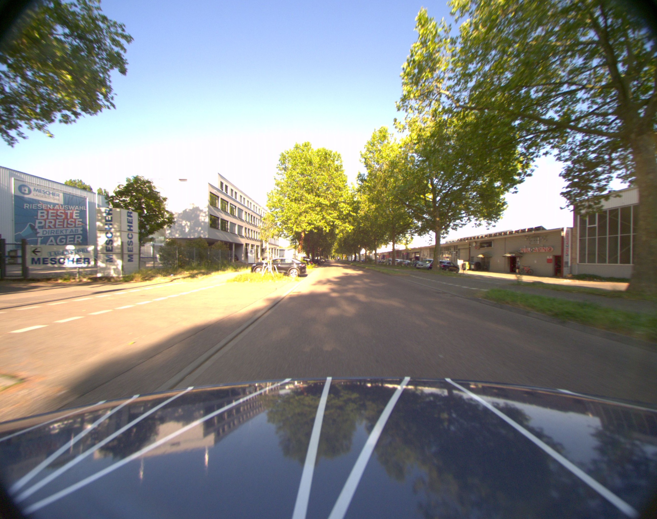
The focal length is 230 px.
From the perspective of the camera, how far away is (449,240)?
1911 inches

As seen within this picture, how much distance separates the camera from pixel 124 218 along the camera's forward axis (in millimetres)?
14469

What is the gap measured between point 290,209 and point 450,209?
1725 centimetres

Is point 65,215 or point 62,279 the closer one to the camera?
point 62,279

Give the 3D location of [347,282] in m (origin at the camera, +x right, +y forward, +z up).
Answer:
(0.97, 12.33, -1.11)

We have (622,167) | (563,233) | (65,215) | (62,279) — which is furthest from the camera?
(65,215)

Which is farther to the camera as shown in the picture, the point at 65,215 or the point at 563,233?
the point at 65,215

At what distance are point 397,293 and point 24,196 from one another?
4876 cm

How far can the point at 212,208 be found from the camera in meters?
34.2

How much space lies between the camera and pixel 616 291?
23.2 feet

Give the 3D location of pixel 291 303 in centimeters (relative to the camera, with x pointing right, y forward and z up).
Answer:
(-153, 918, -163)

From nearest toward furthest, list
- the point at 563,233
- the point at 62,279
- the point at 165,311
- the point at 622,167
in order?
the point at 165,311 → the point at 622,167 → the point at 62,279 → the point at 563,233

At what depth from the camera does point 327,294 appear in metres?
11.1

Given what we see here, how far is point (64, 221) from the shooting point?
34866 mm

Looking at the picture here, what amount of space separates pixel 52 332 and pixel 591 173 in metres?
21.8

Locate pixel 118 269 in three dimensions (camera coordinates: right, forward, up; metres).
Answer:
(-13.00, 14.19, -0.45)

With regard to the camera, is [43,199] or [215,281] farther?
[43,199]

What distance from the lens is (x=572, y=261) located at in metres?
23.7

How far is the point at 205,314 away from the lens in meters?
6.81

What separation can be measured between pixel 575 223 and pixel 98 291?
3836 centimetres

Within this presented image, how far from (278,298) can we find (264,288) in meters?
3.57

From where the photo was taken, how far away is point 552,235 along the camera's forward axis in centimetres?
2579

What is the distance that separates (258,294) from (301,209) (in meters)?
18.0
